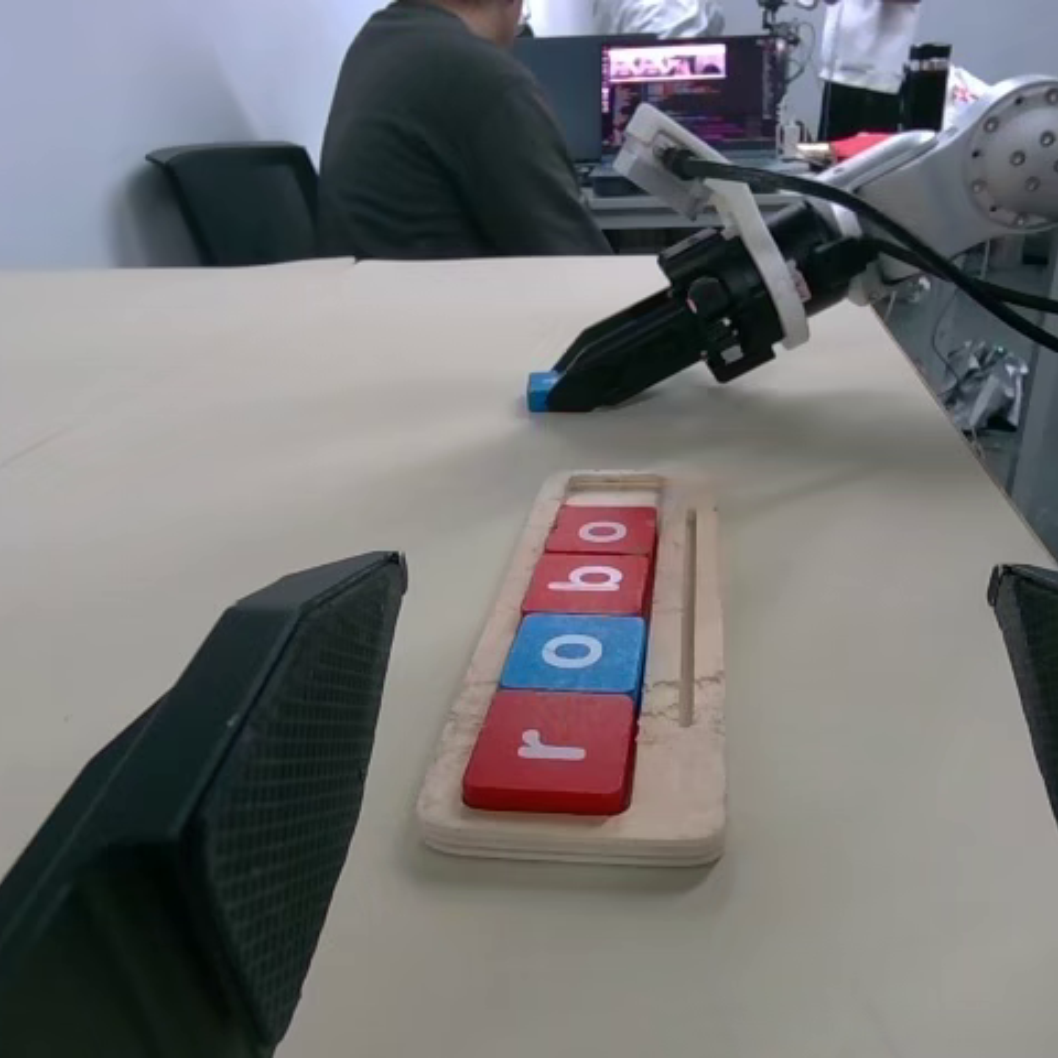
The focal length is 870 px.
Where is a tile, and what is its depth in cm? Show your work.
Location: (552, 750)
Endpoints: (474, 749), (632, 756)
Size in the image = √((632 - 474)² + (756 - 749)²) = 158 px
Real size ≈ 3.1 cm
Distance from the camera = focal length · real size / size in the image = 870 · 3.1 / 158 = 17.1 cm
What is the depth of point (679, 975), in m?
0.142
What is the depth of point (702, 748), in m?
0.174
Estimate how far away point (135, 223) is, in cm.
102.1
